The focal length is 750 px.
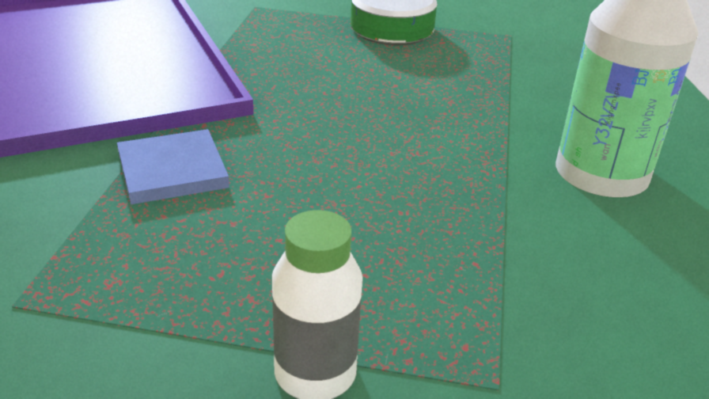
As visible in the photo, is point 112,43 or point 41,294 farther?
point 112,43

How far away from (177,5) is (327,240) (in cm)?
52.5

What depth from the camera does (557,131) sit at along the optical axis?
0.612 meters

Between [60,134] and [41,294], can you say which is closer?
[41,294]

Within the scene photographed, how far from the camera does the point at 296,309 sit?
342mm

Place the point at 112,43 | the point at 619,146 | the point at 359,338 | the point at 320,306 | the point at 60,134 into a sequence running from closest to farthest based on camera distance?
the point at 320,306, the point at 359,338, the point at 619,146, the point at 60,134, the point at 112,43

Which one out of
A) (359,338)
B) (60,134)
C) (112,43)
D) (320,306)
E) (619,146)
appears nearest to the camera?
(320,306)

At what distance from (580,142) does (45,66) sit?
1.491 ft

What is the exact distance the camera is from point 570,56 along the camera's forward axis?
73.3 cm

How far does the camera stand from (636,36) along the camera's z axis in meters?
0.472

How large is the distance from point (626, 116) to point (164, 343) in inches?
12.87

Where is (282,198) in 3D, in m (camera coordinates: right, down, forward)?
(-0.050, -0.001, 0.516)

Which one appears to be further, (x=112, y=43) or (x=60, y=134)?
(x=112, y=43)

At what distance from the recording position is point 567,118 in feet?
1.778

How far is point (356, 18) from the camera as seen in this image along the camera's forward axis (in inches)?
28.98

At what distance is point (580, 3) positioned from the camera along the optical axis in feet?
2.801

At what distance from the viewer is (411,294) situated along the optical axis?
443mm

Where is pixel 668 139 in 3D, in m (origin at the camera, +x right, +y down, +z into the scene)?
(0.254, -0.048, 0.608)

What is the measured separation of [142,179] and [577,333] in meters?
0.297

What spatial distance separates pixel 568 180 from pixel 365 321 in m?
0.213

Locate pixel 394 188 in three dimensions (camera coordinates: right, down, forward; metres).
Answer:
(0.028, -0.008, 0.532)

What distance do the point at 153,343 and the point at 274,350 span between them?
0.074 metres

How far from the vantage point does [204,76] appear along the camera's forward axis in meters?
0.655
